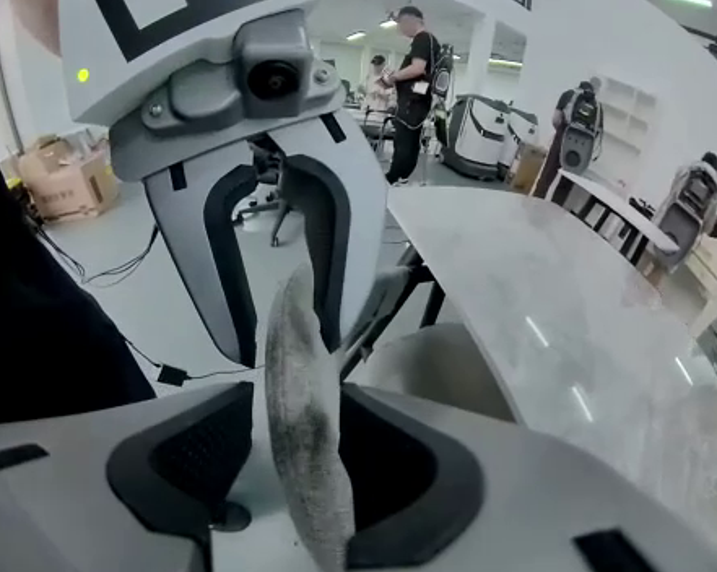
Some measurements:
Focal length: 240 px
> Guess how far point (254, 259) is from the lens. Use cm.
135.0 cm
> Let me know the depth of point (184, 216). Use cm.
8.9 cm
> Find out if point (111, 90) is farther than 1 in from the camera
yes
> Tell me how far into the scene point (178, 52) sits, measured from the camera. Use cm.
5.1 cm
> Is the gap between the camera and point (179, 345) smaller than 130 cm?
yes
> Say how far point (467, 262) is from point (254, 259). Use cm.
127.7 cm
